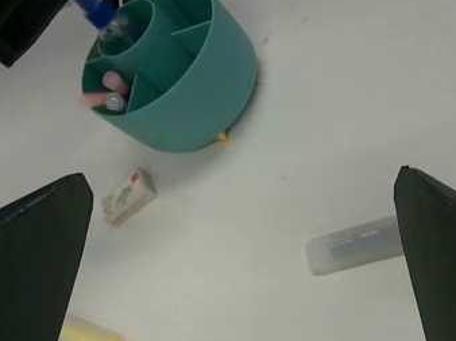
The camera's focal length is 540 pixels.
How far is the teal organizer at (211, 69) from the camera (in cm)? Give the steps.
Physical size ≈ 13.4 cm
Edges: (125, 132), (223, 6)
Size in pixels = √((223 − 125)² + (132 − 6)²) = 160 px
Depth = focal length × physical size ÷ size in pixels = 540 × 13.4 ÷ 160 = 45.2 cm
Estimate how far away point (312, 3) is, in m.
0.523
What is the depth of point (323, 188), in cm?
41.8
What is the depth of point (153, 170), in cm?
52.5
